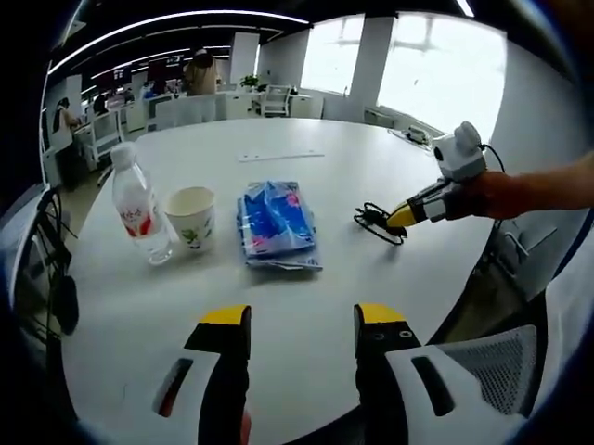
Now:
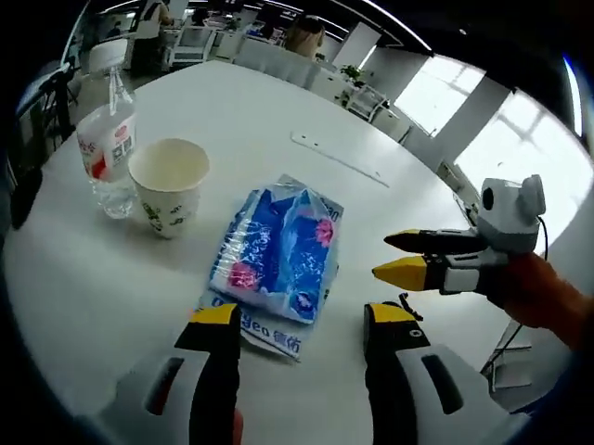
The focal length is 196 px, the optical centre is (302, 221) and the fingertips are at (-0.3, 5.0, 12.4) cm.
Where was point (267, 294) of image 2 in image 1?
[279, 242]
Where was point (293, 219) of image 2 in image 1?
[270, 201]
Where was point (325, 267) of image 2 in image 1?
[304, 217]
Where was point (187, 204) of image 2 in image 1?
[212, 217]
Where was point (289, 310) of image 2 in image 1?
[296, 243]
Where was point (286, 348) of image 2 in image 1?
[309, 265]
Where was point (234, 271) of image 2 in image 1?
[255, 241]
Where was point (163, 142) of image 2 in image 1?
[177, 193]
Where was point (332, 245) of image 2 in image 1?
[302, 204]
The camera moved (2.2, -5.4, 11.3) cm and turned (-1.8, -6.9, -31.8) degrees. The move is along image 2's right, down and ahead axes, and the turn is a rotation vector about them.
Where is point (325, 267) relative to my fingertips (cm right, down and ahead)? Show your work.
Same point in image 1: (304, 217)
Lens distortion: small
Without the rotation = (304, 217) rotated by (1.8, 6.9, 31.8) degrees = (330, 219)
Disparity in y = 219 - 267 = -48 px
Pixels from centre = 219 - 221 = -2 px
Depth = (focal length * move down - pixels from centre * move ahead) / disparity = (196 * (-5.4) - (-2) * 11.3) / (-48) = (-1058.4 - (-22.6)) / (-48) = -1035.8 / (-48) = 21.6 cm
Right of the camera = (x - centre x) * depth / focal length = (325 - 302) * 21.6 / 196 = 2.5 cm
Down from the camera = (y - centre y) * depth / focal length = (267 - 221) * 21.6 / 196 = 5.1 cm
Offset = (right, down, depth) - fingertips = (2.5, 5.1, 21.6) - (-0.3, 5.0, 12.4) = (2.8, 0.1, 9.2) cm
Between the fingers? no
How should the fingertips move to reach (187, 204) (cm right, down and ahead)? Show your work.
Same point in image 1: (212, 217)
Lens distortion: too large to triangulate
Depth by eye ≈ 13.7 cm
Right of the camera ≈ -9.1 cm
Down from the camera ≈ -1.4 cm
Offset = (right, down, depth) - fingertips = (-9.1, -1.4, 13.7) - (-0.3, 5.0, 12.4) = (-8.8, -6.4, 1.3) cm
Between the fingers? no
